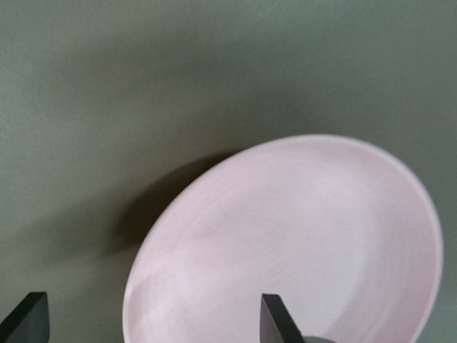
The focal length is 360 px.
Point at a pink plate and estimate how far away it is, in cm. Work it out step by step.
Location: (294, 259)
Edge pixels: (124, 298), (440, 229)
Apparent span = √((440 - 124)² + (298 - 229)²) = 323 px
True span ≈ 19.5 cm
Depth = focal length × true span / apparent span = 360 × 19.5 / 323 = 21.7 cm
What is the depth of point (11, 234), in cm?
20.2
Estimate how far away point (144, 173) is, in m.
0.210
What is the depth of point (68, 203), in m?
0.205
